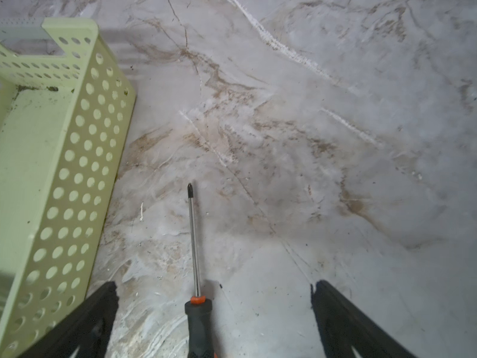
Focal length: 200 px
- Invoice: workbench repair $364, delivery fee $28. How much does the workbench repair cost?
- $364
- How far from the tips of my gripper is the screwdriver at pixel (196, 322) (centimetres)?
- 10.1 cm
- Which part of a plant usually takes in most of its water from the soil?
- The roots usually take in most of a plant's water.
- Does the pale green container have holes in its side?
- Yes, its side is covered in rows of holes.
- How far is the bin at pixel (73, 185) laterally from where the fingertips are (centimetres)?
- 12.5 cm to the left
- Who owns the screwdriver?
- The photo doesn't show who owns the screwdriver.
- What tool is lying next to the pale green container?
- A screwdriver
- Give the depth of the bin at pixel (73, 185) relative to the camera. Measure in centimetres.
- 17.3 cm
